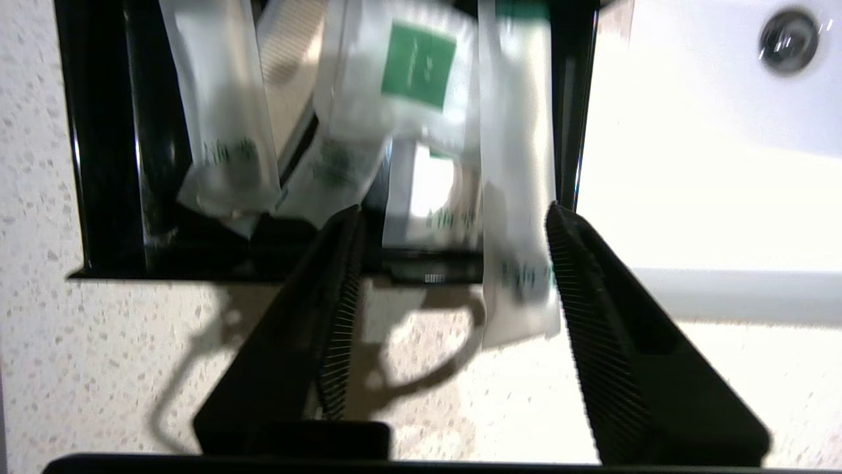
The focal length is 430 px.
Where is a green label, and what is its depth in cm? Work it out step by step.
Position in the image: (422, 50)
Opposite edges: (410, 98), (425, 30)
Span in the image = √((425 − 410)² + (98 − 30)²) = 70 px
Real span ≈ 2.6 cm
Distance = focal length × real span ÷ span in the image = 430 × 2.6 ÷ 70 = 16.0 cm
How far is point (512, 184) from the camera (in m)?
0.180
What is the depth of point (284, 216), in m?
0.201
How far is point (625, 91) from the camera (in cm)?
37.7
